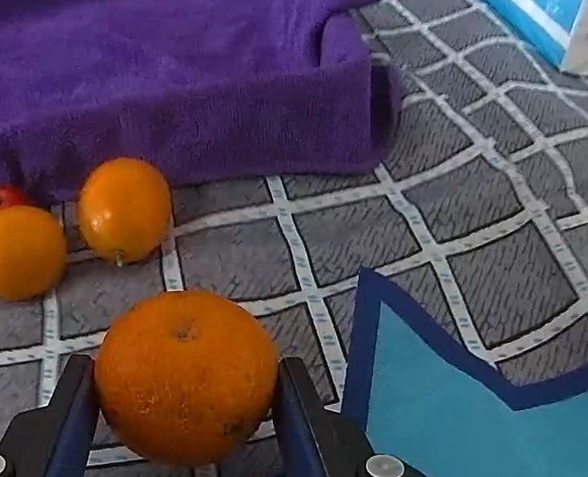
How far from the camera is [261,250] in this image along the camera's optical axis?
0.549 feet

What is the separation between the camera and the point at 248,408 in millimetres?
98

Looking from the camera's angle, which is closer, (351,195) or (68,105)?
(351,195)

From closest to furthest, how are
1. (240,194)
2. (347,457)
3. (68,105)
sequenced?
1. (347,457)
2. (240,194)
3. (68,105)

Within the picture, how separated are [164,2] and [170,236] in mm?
197

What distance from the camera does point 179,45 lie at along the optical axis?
0.255 meters

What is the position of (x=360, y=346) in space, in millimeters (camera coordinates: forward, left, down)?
(145, -20, 31)

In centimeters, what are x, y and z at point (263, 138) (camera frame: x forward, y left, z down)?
(18.0, 1.0, -3.6)

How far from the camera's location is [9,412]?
0.405ft

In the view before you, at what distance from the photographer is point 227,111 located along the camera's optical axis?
174mm

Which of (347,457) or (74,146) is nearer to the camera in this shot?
(347,457)

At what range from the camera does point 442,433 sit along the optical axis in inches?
4.97

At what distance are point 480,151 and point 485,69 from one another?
7.4 centimetres

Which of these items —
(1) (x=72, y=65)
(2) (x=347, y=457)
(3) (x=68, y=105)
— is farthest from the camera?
(1) (x=72, y=65)

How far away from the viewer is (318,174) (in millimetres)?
190

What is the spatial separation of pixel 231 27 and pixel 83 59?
0.083 metres

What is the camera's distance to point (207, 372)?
9.6 cm

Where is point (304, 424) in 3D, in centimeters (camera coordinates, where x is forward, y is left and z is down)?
(9.0, -0.3, 3.4)

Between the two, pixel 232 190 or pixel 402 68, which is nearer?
pixel 232 190

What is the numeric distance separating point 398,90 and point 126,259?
0.133 meters

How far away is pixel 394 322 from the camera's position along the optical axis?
150 millimetres

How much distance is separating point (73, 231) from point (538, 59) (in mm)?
246

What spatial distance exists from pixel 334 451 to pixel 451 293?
0.087 metres
